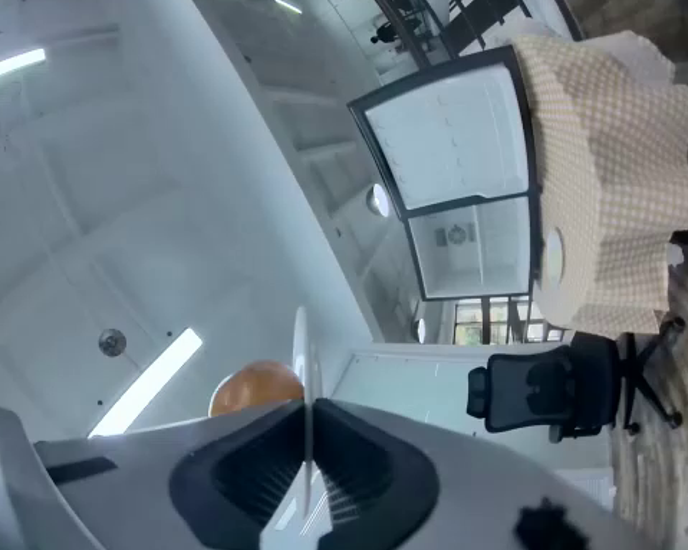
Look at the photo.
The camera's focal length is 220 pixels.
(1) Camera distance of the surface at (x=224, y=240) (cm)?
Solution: Looks like 244.3 centimetres.
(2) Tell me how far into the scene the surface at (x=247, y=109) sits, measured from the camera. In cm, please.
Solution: The camera is 141.0 centimetres from the surface at (x=247, y=109).
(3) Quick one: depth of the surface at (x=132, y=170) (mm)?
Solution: About 1631 millimetres from the camera.
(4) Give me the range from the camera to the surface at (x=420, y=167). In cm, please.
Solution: The camera is 58.6 centimetres from the surface at (x=420, y=167).
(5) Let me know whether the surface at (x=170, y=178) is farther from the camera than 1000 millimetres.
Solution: Yep.
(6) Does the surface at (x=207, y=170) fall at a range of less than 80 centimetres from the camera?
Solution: Nope.
